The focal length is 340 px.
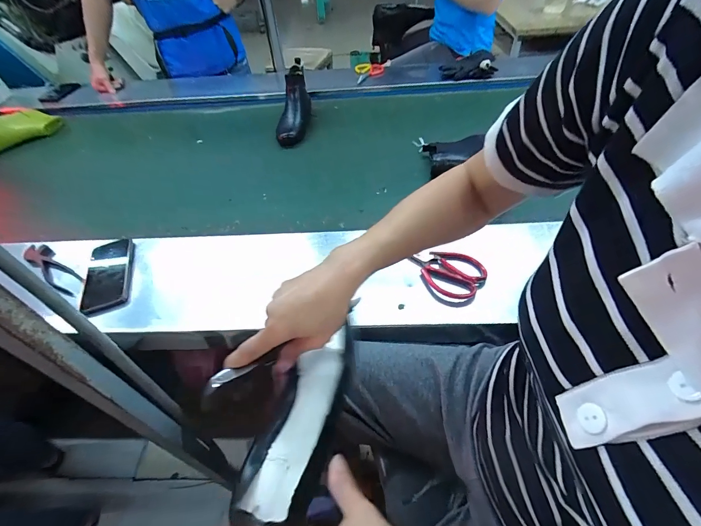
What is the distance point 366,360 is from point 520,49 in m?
1.93

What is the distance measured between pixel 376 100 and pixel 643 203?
1.17 meters

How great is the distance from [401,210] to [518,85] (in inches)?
46.08

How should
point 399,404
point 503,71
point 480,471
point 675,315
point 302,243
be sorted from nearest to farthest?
point 675,315
point 480,471
point 399,404
point 302,243
point 503,71

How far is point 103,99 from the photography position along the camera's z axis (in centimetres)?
130.2

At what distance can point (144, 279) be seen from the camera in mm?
651

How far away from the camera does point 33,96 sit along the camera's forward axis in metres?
1.37

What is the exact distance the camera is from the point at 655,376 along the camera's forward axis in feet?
0.54

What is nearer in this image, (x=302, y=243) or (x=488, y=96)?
(x=302, y=243)

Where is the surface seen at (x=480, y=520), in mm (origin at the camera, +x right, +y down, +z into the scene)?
(150, 297, 388)

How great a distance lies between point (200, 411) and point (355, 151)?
36.99 inches

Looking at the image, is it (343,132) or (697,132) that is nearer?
(697,132)

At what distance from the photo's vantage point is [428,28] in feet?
4.83

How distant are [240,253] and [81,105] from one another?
1179 millimetres

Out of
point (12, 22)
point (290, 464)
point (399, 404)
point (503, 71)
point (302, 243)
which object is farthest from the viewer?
point (12, 22)

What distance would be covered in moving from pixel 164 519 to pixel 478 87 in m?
1.72

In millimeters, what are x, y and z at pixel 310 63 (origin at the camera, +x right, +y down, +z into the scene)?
(-224, -1109, 1877)

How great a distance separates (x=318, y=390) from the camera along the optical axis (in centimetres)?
35.3

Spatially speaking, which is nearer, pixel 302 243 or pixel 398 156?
pixel 302 243

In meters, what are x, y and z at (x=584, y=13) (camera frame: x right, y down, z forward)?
(1.220, -1.303, 1.762)

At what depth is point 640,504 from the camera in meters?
0.16

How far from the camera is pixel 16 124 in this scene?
111.8 centimetres

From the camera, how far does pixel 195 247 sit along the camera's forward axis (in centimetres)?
70.2
